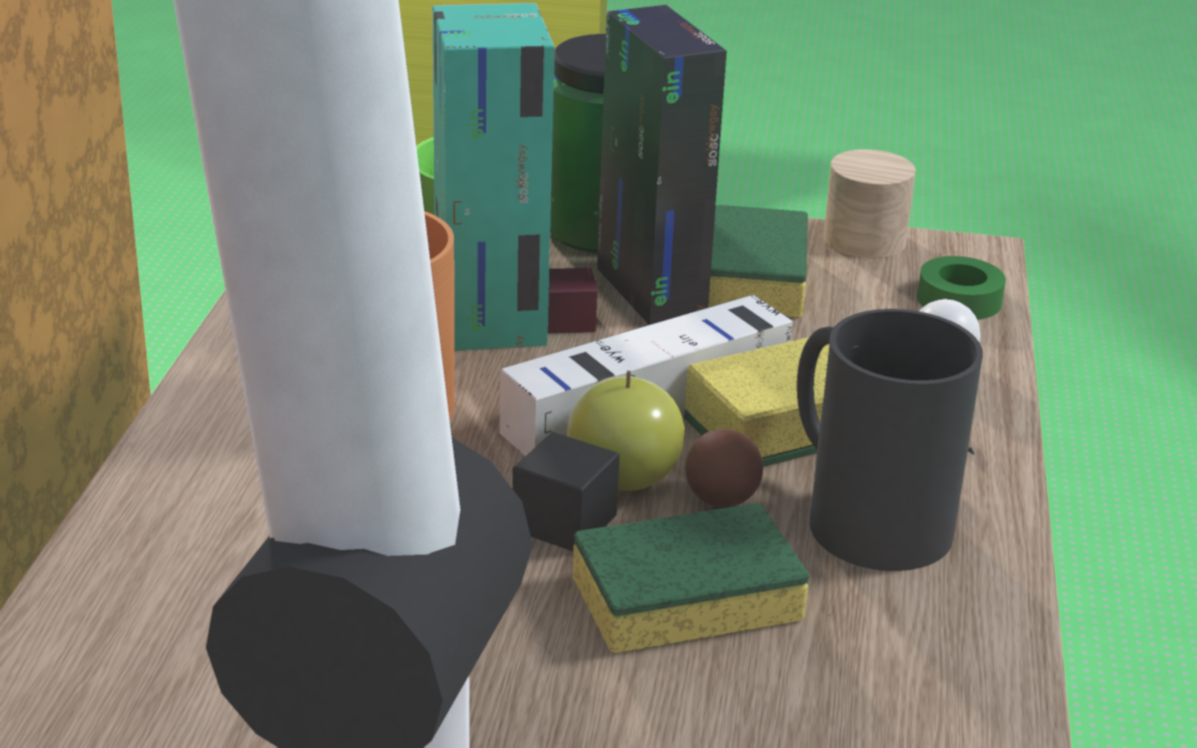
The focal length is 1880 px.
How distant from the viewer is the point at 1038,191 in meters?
3.44

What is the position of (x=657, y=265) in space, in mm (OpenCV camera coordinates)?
(37, -69, 1188)

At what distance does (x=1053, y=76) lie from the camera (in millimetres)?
3940

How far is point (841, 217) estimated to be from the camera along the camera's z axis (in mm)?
1299

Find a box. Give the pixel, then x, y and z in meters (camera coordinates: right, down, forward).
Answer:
[659, 160], at (0.037, -0.131, 1.150)

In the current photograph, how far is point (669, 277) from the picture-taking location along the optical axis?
119.6 cm

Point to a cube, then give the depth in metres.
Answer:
(571, 300), 1.185 metres

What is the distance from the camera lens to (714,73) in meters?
1.14

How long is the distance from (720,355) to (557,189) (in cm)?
23.1

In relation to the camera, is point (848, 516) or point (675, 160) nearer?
point (848, 516)

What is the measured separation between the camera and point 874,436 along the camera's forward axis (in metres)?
0.95

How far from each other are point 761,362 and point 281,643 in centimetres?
49.3

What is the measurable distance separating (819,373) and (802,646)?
21.0 cm

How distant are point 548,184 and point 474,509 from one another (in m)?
0.46

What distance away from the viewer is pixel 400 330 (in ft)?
2.06

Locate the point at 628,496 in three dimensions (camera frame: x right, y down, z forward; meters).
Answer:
(0.017, 0.068, 1.041)

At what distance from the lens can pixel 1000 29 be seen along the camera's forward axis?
417.7cm

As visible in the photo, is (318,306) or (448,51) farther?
(448,51)

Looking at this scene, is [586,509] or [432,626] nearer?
[432,626]
